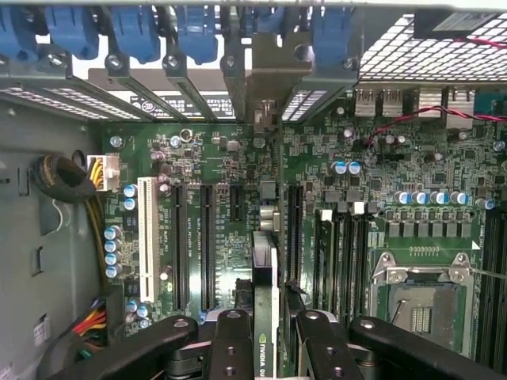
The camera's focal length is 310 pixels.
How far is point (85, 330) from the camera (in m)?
0.187
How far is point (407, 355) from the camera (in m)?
0.085
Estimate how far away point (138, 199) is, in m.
0.217
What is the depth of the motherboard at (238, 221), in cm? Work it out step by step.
Physical size ≈ 27.5 cm
Opposite edges: (104, 213), (485, 237)
Size in pixels = √((485 - 104)² + (237 - 213)²) = 382 px
Depth = focal length · physical size / size in pixels = 310 · 27.5 / 382 = 22.3 cm
